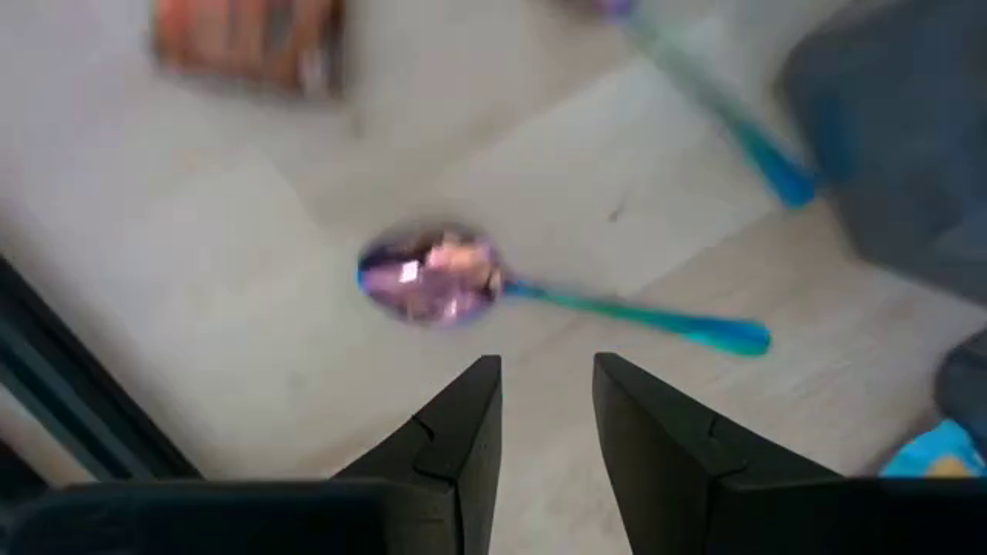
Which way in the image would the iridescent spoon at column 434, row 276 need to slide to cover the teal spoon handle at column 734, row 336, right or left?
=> right
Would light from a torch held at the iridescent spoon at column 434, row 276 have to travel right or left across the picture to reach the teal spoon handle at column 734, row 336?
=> right
